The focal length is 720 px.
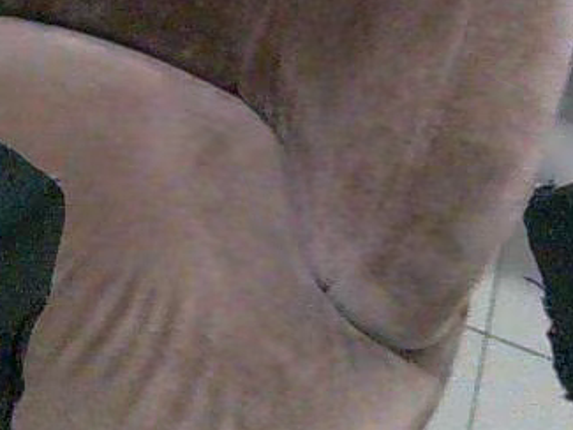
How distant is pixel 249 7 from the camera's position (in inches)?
26.23

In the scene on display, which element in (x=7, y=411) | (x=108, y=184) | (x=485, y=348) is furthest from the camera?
(x=485, y=348)

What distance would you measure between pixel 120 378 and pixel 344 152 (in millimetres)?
220

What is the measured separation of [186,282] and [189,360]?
63 millimetres

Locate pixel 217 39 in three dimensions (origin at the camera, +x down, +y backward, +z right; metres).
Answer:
(-0.177, -0.709, -0.069)

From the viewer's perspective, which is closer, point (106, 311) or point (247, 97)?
point (106, 311)

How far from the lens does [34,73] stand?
0.699 m

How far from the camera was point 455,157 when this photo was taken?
0.452 m

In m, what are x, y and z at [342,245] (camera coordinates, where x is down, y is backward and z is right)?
(0.022, -0.534, 0.041)

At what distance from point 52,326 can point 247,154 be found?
0.256 m

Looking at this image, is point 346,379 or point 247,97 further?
point 247,97

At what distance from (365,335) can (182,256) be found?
6.14 inches

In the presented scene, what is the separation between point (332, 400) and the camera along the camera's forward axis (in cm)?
53.8

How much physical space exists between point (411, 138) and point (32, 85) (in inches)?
15.85

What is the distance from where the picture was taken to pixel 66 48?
744mm

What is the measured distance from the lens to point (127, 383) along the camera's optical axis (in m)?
0.497

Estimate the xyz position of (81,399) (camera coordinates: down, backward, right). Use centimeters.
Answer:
(12.1, -48.4, -13.6)

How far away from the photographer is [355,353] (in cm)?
56.6

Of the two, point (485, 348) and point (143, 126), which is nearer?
point (143, 126)

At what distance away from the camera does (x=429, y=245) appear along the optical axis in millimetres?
476

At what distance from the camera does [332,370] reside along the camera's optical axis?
0.550 metres

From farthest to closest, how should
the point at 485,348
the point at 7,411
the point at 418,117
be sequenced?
the point at 485,348, the point at 418,117, the point at 7,411

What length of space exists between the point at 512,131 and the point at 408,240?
0.319 ft
